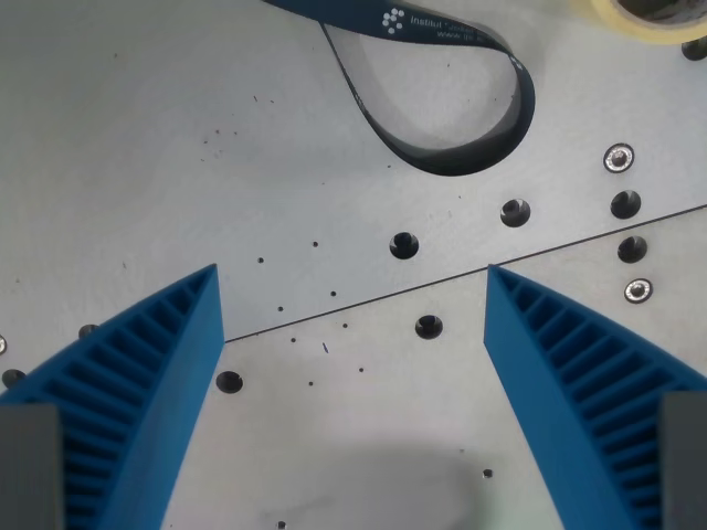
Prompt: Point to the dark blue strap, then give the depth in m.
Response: (486, 138), 0.388 m

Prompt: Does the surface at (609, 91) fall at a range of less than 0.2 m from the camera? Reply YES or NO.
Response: NO

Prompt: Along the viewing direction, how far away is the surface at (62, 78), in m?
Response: 0.369 m

